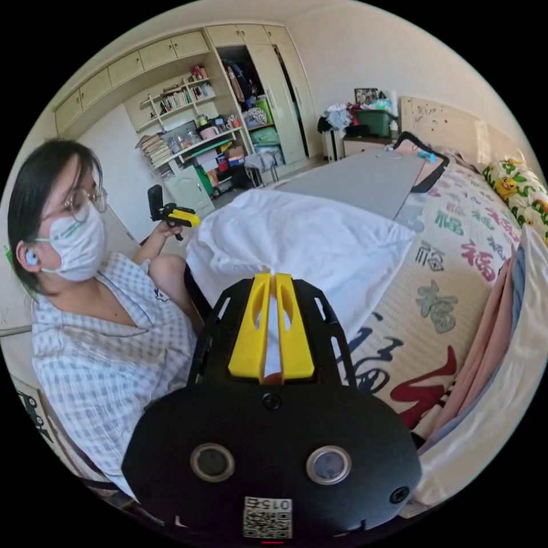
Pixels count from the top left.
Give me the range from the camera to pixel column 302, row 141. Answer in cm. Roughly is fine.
230 centimetres

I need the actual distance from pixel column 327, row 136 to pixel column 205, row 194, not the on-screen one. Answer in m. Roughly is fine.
2.06 metres

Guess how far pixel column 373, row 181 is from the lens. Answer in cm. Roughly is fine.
54 centimetres

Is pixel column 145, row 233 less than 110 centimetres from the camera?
no

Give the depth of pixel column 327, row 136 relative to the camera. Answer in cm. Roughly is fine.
177 centimetres

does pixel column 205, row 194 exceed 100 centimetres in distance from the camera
yes

